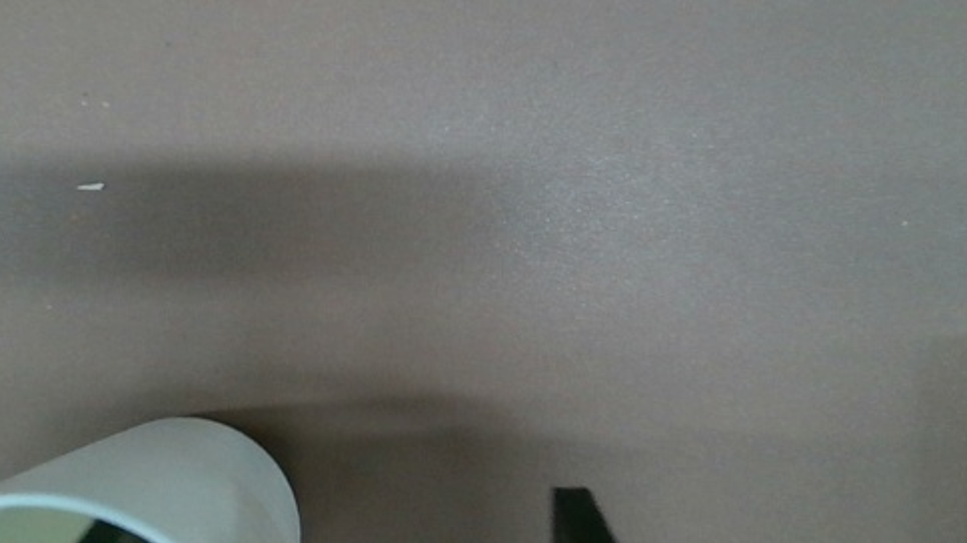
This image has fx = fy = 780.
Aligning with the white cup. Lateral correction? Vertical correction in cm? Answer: left 2.7, up 1.8
